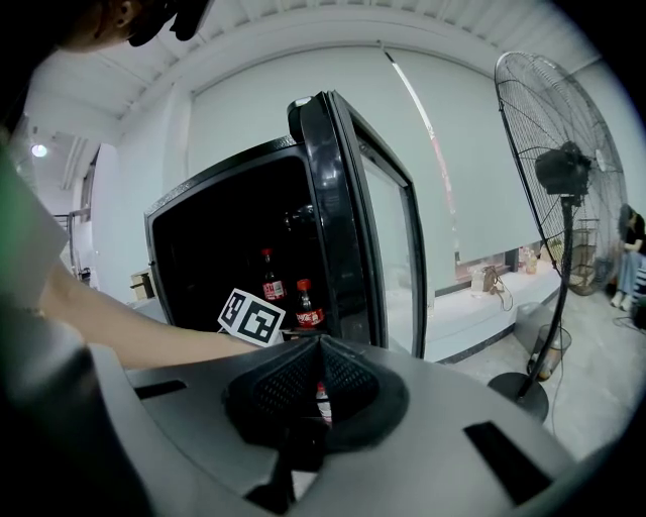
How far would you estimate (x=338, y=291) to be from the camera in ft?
0.44

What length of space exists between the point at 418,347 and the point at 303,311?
401 mm

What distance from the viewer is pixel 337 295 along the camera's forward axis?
0.14m

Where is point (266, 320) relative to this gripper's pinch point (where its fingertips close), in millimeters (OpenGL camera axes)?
(-85, -48, -123)

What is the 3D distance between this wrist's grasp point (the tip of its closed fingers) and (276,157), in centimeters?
18.5

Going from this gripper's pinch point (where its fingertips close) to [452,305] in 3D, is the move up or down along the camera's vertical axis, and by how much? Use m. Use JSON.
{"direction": "down", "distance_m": 0.249}

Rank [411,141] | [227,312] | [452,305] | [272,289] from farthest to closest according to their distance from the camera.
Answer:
1. [452,305]
2. [411,141]
3. [272,289]
4. [227,312]

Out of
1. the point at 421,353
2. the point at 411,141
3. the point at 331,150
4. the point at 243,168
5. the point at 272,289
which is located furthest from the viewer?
the point at 411,141

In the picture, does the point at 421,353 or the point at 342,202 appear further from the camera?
the point at 421,353

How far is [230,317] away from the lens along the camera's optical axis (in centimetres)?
21.2

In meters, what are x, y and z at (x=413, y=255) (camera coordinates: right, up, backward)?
(0.238, 0.007, -0.371)

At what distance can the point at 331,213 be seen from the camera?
0.13 metres

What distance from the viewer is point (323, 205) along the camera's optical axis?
0.13 metres

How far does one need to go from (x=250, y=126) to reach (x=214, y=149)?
284mm

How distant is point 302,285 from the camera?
310 mm

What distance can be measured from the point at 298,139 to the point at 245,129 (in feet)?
3.20

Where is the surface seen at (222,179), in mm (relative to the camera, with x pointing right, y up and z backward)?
(-131, 103, -163)

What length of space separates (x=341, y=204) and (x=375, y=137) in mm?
121

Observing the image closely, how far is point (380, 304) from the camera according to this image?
0.419ft

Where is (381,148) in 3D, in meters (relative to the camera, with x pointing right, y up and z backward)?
(0.078, 0.150, -0.175)

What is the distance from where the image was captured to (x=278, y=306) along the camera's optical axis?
0.36 meters

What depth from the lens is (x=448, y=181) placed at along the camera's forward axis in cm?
70.3

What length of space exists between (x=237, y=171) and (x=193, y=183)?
80mm

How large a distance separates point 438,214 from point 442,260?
270 millimetres

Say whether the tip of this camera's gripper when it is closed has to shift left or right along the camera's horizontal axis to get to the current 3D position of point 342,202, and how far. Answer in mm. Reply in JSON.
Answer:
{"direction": "right", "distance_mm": 23}

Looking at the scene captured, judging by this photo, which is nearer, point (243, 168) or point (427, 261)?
point (243, 168)
